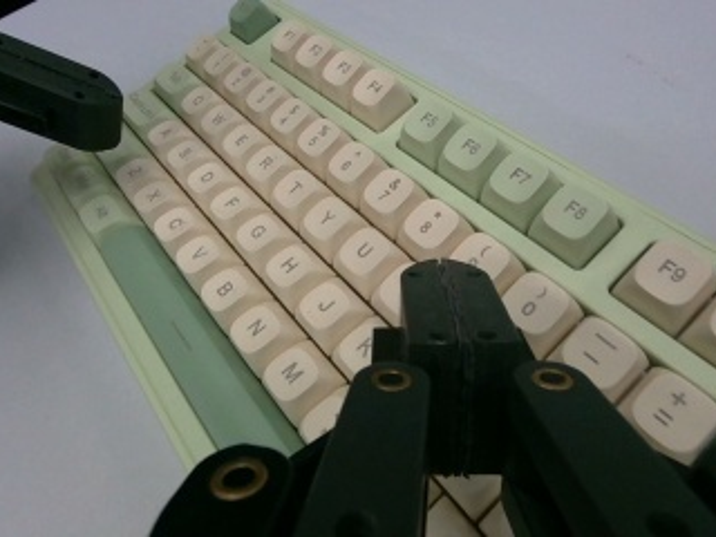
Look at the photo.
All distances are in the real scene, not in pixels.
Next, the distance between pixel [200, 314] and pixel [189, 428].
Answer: Somewhere around 34 millimeters.
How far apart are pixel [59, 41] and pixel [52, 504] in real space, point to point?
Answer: My estimate is 309 millimeters.
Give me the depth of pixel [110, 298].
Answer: 172 millimeters, roughly.
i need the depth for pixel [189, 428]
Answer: The camera is 138 millimeters from pixel [189, 428].
